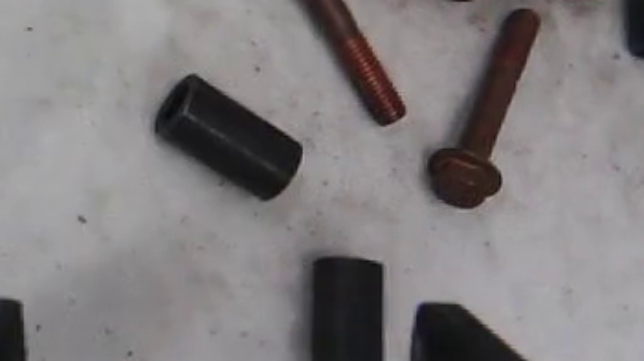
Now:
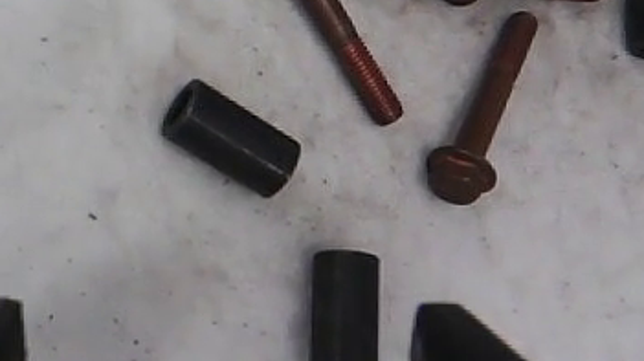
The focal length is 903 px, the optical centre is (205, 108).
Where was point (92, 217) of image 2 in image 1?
[81, 219]
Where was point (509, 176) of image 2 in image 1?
[511, 179]
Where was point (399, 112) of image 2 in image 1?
[401, 112]
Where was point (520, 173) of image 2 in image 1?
[522, 175]
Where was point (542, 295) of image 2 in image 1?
[546, 302]
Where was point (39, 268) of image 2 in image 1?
[23, 275]
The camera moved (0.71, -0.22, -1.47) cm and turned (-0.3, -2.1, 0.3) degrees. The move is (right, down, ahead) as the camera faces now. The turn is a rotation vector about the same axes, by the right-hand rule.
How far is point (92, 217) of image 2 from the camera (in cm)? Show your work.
Match in image 1: (81, 219)
Lens distortion: small
With the camera's turn undone = (81, 219) rotated by (0.3, 2.1, -0.3) degrees = (115, 214)
Parallax in x = 115 - 92 = 23 px
Pixels from centre = 115 - 205 = -90 px
Depth = (focal length · move right - pixels from centre · move ahead) / parallax = (903 · 0.71 - (-90) · (-1.47)) / 23 = (641.13 - 132.3) / 23 = 508.83 / 23 = 22.1 cm
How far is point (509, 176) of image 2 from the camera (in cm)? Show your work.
Match in image 1: (511, 179)
Lens distortion: small
With the camera's turn undone = (511, 179) rotated by (0.3, 2.1, -0.3) degrees = (549, 173)
Parallax in x = 549 - 509 = 40 px
Pixels from centre = 549 - 205 = 344 px
Depth = (focal length · move right - pixels from centre · move ahead) / parallax = (903 · 0.71 - 344 · (-1.47)) / 40 = (641.13 - (-505.68)) / 40 = 1146.81 / 40 = 28.7 cm
